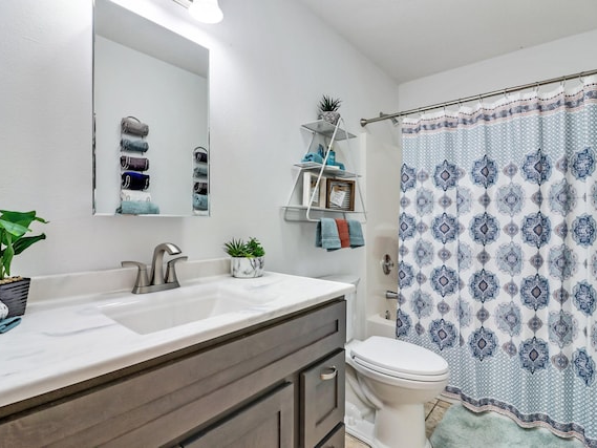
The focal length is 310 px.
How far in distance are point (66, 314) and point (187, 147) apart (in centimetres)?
72

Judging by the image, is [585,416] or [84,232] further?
[585,416]

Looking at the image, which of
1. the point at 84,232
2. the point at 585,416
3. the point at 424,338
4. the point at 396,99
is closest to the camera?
the point at 84,232

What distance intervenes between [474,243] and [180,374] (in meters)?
1.82

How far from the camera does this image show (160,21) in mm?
1180

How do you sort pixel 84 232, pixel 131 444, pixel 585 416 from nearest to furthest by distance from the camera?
pixel 131 444 < pixel 84 232 < pixel 585 416

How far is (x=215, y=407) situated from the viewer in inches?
26.5

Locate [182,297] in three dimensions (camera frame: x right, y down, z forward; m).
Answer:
(-0.39, 0.24, 1.04)

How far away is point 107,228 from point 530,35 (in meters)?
2.84

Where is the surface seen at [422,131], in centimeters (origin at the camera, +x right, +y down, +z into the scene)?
(81, -61, 210)

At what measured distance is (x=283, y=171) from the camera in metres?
1.71

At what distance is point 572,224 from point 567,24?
4.61ft

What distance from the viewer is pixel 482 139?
6.22 feet

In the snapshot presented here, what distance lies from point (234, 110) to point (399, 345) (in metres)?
1.46

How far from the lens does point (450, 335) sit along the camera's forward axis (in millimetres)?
1983

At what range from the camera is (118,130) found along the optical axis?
105 centimetres

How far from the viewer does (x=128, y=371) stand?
0.55 meters

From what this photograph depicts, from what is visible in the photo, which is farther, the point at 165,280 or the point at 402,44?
the point at 402,44

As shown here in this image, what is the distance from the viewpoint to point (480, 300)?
6.19 ft

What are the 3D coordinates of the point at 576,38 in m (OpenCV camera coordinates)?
(1.91, -1.28, 2.22)

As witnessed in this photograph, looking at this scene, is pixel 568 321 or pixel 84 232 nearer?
pixel 84 232

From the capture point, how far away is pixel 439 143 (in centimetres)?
203

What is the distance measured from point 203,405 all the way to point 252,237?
93 centimetres
